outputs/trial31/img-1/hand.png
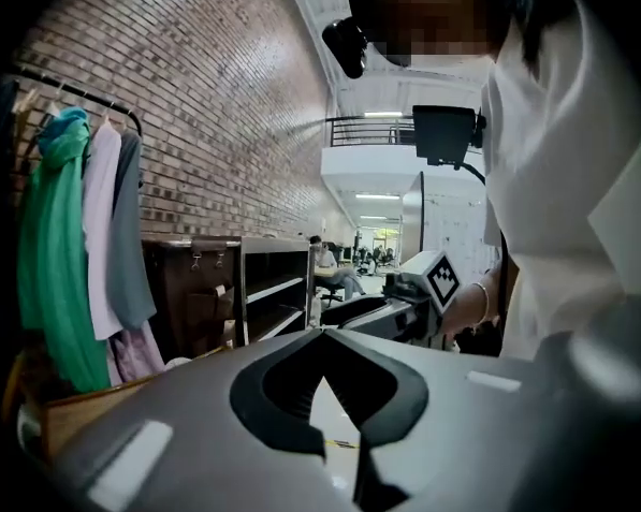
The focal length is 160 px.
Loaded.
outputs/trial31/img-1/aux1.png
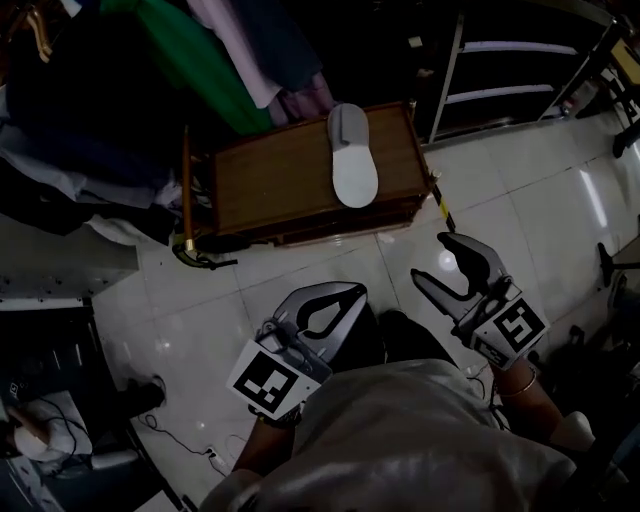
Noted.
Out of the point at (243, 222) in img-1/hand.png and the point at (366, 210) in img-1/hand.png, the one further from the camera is the point at (366, 210) in img-1/hand.png.
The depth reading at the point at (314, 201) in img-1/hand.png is 280 cm.
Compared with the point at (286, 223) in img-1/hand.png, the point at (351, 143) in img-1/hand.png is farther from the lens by 111 cm.
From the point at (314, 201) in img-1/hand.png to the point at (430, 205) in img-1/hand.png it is 186 cm.
